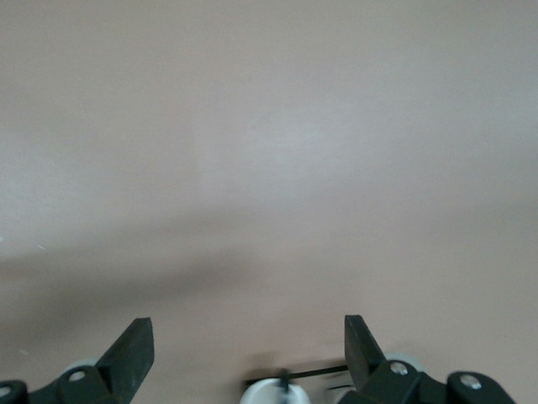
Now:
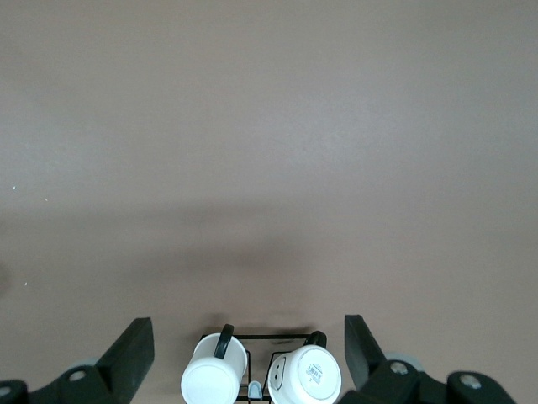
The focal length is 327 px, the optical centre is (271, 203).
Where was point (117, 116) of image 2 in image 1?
[120, 140]
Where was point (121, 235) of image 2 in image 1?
[137, 278]
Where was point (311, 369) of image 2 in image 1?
out of view
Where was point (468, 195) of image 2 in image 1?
[516, 188]
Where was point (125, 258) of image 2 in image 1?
[145, 305]
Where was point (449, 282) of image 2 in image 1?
[505, 283]
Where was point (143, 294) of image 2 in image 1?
[170, 343]
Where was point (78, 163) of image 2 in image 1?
[78, 200]
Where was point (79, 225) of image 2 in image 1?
[85, 272]
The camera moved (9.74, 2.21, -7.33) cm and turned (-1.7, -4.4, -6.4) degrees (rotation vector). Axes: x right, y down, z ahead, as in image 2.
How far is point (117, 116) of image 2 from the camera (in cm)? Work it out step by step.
Same point in image 1: (120, 140)
Lens distortion: small
Without the rotation = (120, 140) rotated by (1.7, 4.4, 6.4) degrees = (157, 117)
Disparity in x = 157 - 117 = 40 px
Pixels from centre = 157 - 271 = -114 px
Depth = (focal length * move right - pixels from centre * move ahead) / disparity = (327 * 9.74 - (-114) * (-7.33)) / 40 = (3184.98 - 835.62) / 40 = 2349.36 / 40 = 58.7 cm
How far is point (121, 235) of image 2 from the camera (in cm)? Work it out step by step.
Same point in image 1: (137, 278)
Lens distortion: small
Without the rotation = (137, 278) rotated by (1.7, 4.4, 6.4) degrees = (159, 252)
Disparity in x = 159 - 121 = 38 px
Pixels from centre = 159 - 271 = -112 px
Depth = (focal length * move right - pixels from centre * move ahead) / disparity = (327 * 9.74 - (-112) * (-7.33)) / 38 = (3184.98 - 820.96) / 38 = 2364.02 / 38 = 62.2 cm
